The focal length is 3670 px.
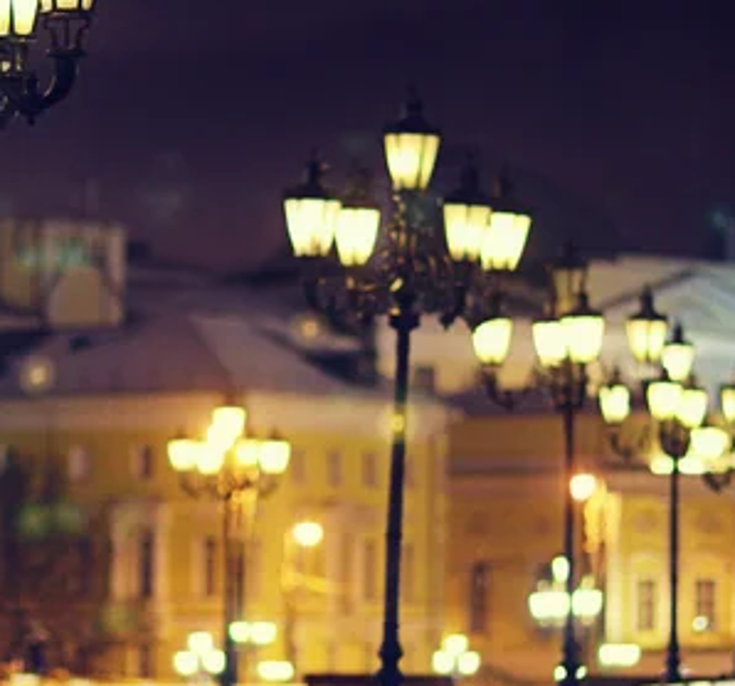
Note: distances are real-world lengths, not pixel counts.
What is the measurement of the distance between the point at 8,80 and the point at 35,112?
220 millimetres

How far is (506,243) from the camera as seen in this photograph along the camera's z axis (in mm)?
26742

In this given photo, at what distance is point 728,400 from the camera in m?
44.6

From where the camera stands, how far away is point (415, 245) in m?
25.2

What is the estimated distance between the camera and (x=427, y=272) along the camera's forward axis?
2553 centimetres

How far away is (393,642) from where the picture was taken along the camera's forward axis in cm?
2522

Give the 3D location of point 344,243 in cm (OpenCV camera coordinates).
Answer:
(-16, -69, 2530)

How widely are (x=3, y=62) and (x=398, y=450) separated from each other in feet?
31.6

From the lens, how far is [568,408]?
32.3 meters

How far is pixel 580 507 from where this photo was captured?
259 feet

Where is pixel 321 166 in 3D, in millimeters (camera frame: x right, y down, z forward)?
(-327, -1264, 26372)

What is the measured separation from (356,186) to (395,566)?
2.67m

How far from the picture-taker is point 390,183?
2623 cm

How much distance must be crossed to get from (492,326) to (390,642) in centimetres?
547

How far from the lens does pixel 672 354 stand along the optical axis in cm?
4002

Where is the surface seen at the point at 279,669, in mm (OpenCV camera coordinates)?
(-1782, 6649, 74629)
